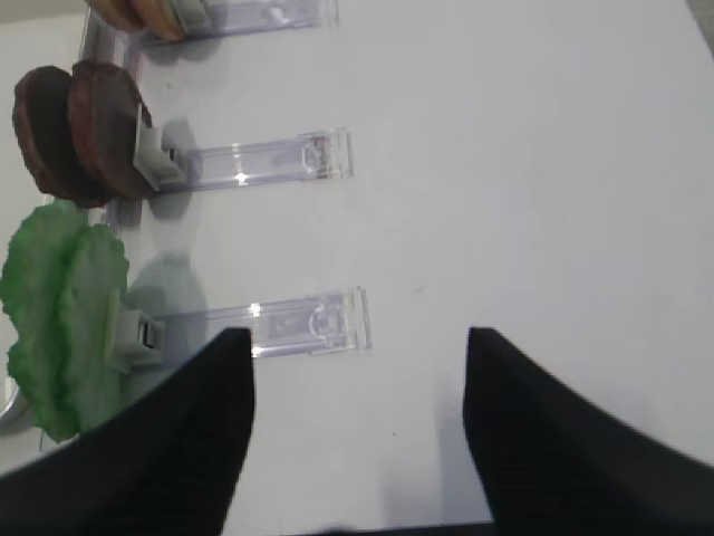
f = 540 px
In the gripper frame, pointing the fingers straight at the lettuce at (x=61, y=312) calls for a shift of 13 cm to the left and 5 cm down.
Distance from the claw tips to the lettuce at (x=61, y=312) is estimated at 18 cm.
